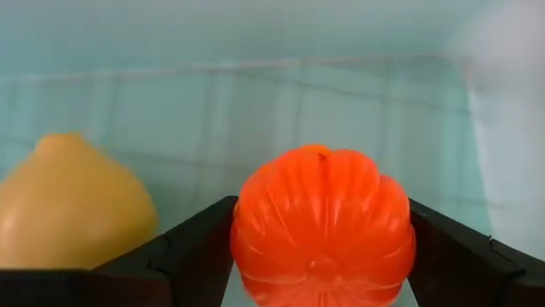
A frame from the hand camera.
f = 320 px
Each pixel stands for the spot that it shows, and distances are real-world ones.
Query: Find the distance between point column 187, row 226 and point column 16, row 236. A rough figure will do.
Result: Around 4 centimeters
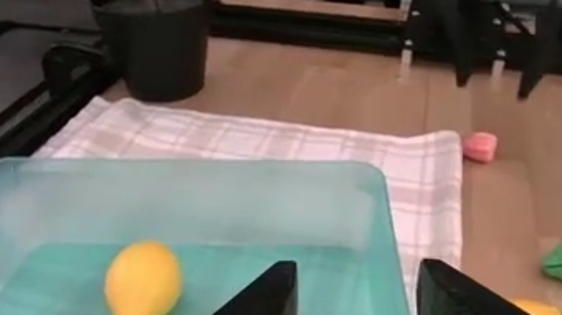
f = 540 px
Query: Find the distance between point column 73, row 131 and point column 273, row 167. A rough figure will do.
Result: Around 25 centimeters
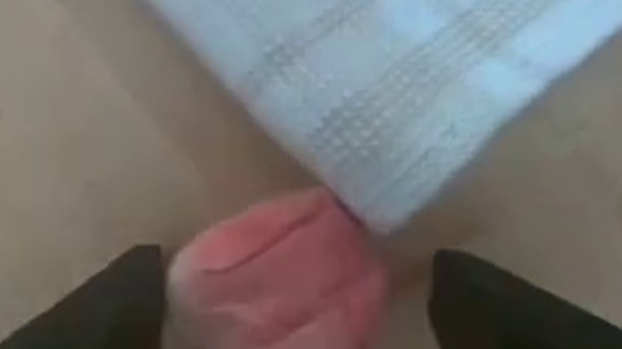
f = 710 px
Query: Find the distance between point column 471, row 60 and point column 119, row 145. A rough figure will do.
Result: Around 5 centimeters
